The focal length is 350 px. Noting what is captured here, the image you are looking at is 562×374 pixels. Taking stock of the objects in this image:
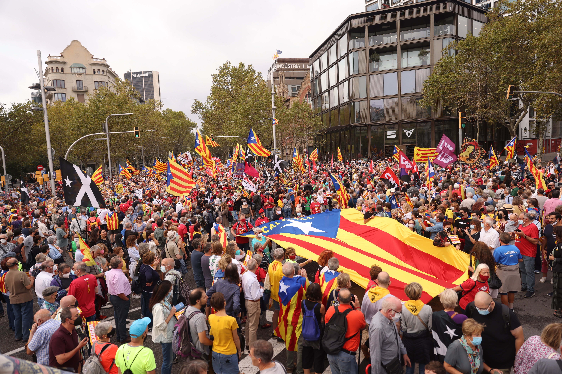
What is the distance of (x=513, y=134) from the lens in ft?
111

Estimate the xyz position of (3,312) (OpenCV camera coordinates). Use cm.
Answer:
(-688, 312, 855)

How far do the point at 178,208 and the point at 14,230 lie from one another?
16.8 feet

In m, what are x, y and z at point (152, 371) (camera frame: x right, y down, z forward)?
(-1.48, 2.13, 3.97)

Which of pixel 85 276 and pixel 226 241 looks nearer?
pixel 85 276

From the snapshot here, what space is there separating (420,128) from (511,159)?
57.3 ft

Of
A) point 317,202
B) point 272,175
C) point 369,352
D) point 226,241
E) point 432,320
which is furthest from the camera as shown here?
point 272,175

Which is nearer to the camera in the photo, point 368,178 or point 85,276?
point 85,276

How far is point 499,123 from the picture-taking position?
46.1 m

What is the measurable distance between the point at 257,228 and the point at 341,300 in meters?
4.34

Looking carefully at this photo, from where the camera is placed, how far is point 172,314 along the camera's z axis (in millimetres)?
5008

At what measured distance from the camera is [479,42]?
31547mm

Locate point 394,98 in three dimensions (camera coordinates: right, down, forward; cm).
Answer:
(1400, -1085, 4241)

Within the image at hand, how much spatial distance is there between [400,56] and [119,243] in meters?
40.6

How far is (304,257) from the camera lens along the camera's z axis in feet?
24.5

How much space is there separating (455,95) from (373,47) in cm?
1317

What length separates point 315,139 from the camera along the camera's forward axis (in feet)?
195

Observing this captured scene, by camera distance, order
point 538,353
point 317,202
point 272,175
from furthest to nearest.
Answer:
point 272,175 → point 317,202 → point 538,353

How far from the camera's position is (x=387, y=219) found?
8070 mm

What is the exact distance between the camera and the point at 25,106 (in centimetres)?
3606

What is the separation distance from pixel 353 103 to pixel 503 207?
124 ft

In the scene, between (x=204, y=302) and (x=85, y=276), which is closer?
(x=204, y=302)

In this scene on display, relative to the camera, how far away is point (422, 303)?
14.7 feet
